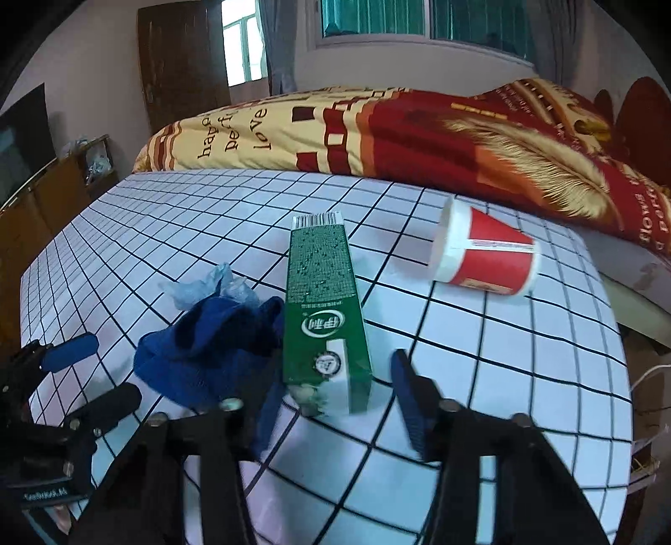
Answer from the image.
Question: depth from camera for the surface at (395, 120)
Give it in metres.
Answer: About 0.333 m.

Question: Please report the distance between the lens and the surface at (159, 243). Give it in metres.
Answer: The surface at (159, 243) sits about 0.280 m away.

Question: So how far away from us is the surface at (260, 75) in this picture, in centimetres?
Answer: Approximately 203.0 cm.

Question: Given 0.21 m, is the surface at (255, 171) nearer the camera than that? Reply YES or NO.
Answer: NO.

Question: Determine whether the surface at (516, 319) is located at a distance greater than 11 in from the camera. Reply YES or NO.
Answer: NO.

